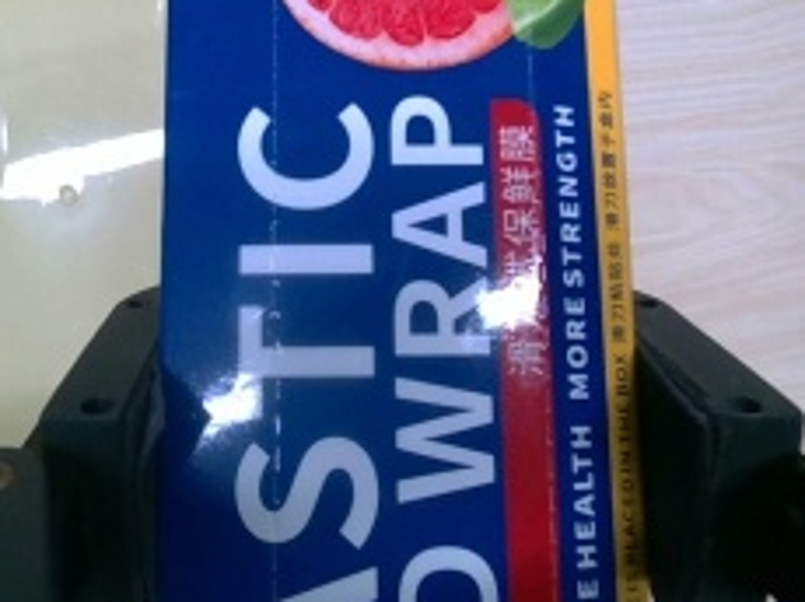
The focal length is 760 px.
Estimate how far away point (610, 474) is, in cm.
8.2
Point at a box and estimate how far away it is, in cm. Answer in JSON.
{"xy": [404, 512], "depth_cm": 8.1}
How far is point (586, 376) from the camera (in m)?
0.084
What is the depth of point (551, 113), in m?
0.088
